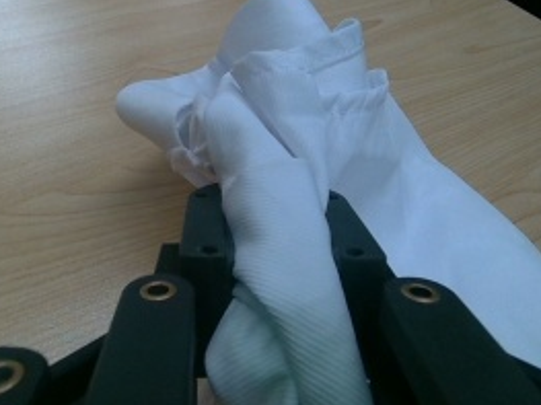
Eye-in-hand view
Q: Pixel (64, 149) vs pixel (19, 48): is the first one nearer the camera?
A. Yes B. No
A: A. Yes
Q: Quick one: depth of pixel (323, 321)?
A. 7.4 cm B. 27.0 cm C. 11.4 cm D. 17.5 cm
A: A. 7.4 cm
Q: So which is further, pixel (445, 31) or pixel (35, 227)?
A. pixel (445, 31) B. pixel (35, 227)
A: A. pixel (445, 31)
Q: Could you check which is nearer to the camera, pixel (11, 188) or pixel (134, 142)?
A. pixel (11, 188) B. pixel (134, 142)
A: A. pixel (11, 188)
Q: Distance of pixel (19, 48) relative to pixel (445, 31)?
A. 29.3 cm B. 13.8 cm
A: A. 29.3 cm
